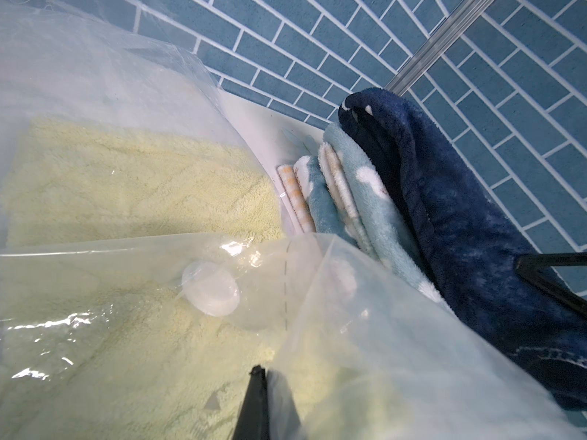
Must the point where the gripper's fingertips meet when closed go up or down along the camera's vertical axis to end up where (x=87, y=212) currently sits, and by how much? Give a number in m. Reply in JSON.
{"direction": "up", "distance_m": 0.061}

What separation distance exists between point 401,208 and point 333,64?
368 mm

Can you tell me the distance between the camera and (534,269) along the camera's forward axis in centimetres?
22.1

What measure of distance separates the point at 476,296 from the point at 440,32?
0.581 meters

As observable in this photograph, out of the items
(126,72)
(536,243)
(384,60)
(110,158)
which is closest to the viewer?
(110,158)

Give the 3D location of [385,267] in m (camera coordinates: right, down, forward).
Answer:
(0.103, 0.051, 0.292)

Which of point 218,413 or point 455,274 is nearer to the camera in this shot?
point 218,413

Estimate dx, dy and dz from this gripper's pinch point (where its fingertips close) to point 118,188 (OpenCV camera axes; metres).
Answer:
(-0.136, -0.080, 0.099)

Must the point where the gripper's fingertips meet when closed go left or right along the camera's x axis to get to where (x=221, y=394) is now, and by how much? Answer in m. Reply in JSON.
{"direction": "left", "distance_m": 0.043}

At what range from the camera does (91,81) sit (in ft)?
0.868

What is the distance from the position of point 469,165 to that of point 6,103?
73.0 cm

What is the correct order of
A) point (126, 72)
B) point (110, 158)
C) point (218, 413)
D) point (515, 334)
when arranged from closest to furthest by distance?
point (218, 413), point (110, 158), point (515, 334), point (126, 72)

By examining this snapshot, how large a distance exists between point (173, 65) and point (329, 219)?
328 mm

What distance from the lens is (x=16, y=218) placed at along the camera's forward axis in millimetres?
150

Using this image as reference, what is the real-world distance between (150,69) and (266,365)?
0.386 meters

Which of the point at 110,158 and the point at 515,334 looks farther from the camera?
the point at 515,334

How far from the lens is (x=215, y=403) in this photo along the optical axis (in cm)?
16.5

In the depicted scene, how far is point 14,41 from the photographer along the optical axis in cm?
23.3

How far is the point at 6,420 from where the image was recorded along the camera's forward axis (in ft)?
0.368

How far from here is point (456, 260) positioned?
26.3 cm

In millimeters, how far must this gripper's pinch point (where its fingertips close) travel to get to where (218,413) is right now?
110

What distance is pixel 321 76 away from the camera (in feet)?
1.818

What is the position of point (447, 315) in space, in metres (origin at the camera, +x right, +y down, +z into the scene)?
(0.153, 0.090, 0.262)

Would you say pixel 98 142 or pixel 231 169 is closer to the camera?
pixel 98 142

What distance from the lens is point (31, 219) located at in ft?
0.499

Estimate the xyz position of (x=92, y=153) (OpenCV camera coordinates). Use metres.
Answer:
(-0.169, -0.052, 0.191)

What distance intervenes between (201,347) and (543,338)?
0.942 feet
